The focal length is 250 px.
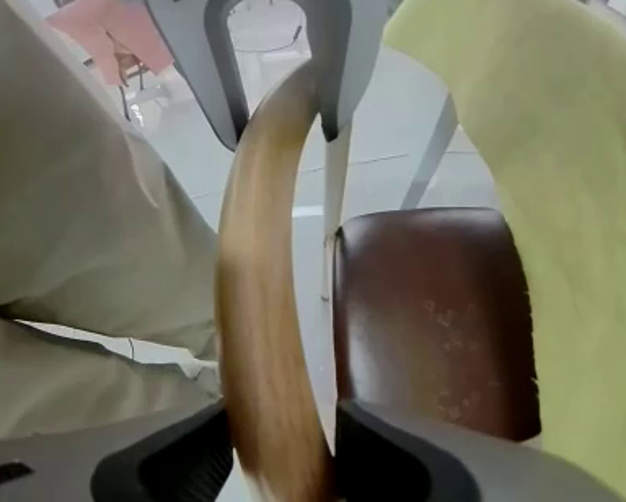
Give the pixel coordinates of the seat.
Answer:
(434, 321)

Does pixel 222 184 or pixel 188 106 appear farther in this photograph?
pixel 188 106

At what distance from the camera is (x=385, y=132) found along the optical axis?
1.252 m

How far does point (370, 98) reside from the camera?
1402 millimetres

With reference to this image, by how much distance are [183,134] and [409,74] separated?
156.5cm

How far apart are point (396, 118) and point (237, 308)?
1533mm

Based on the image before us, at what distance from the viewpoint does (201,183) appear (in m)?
1.122

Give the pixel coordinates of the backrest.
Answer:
(264, 321)

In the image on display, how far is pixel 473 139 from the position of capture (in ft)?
0.921

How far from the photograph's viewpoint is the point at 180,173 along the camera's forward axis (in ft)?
3.849

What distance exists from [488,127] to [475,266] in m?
0.183

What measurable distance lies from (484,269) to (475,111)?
0.686 ft

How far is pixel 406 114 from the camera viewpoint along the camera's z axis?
1324mm

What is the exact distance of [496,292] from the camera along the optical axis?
1.012 ft

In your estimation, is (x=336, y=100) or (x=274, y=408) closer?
(x=274, y=408)

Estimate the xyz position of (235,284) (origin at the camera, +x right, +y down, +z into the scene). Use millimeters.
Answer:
(-28, 12, 85)

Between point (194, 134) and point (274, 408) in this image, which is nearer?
point (274, 408)

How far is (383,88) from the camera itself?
4.769 feet

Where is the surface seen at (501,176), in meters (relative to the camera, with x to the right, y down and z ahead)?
(0.215, -0.089, 0.250)
